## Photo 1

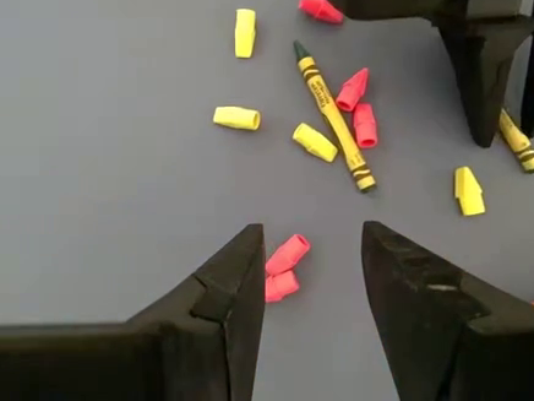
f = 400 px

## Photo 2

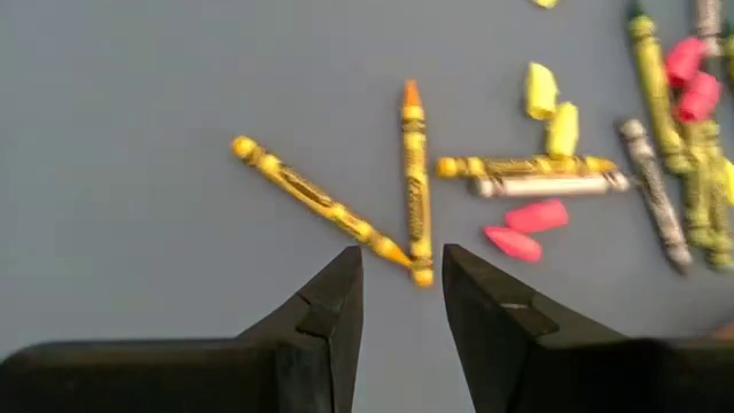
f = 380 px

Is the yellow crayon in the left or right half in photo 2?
left
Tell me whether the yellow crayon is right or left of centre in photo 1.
right
